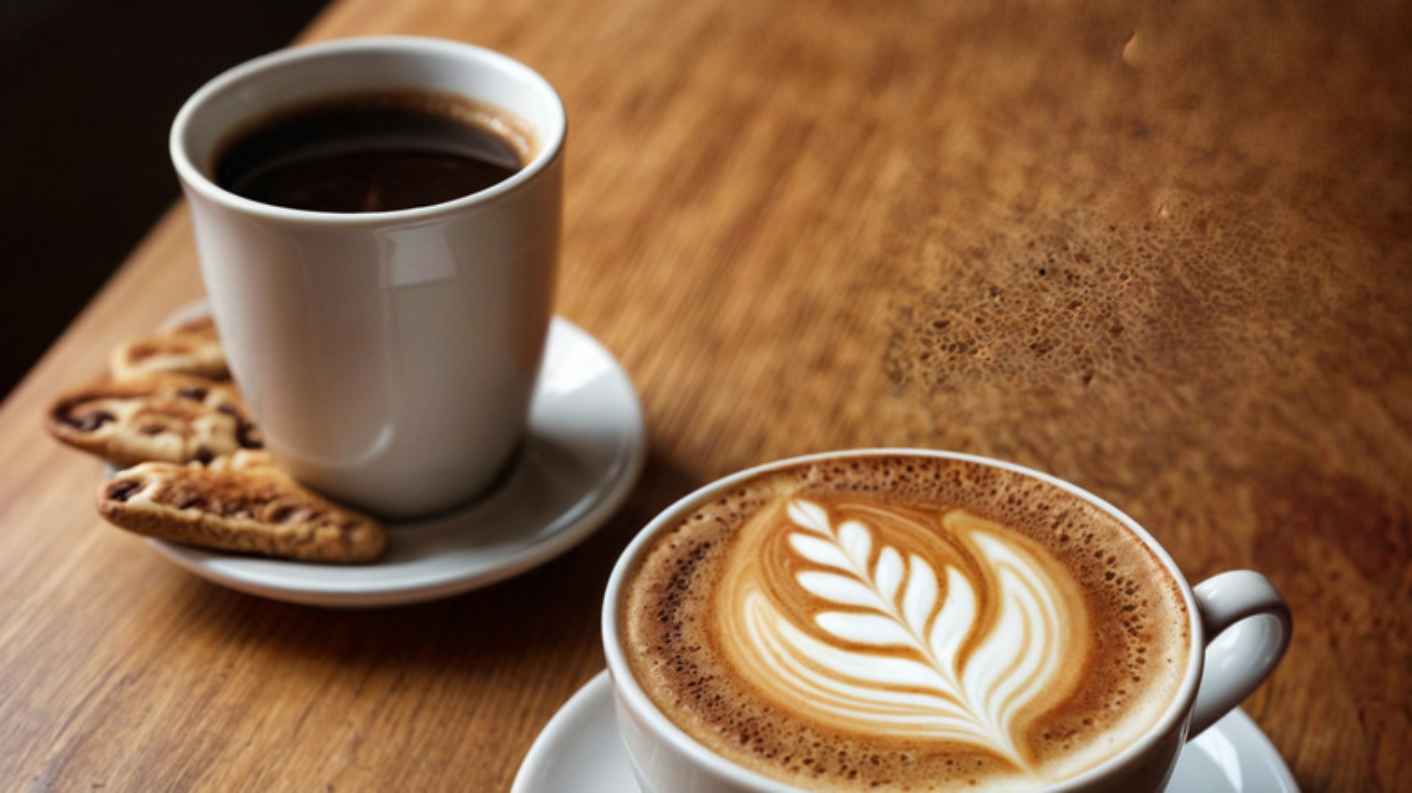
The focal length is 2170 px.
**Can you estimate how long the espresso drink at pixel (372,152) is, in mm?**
73

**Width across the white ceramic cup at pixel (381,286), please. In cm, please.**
8

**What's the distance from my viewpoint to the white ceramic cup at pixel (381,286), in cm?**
46

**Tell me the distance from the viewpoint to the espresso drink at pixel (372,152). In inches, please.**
20

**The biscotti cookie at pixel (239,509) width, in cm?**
2

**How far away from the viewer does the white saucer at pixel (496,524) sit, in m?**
0.50

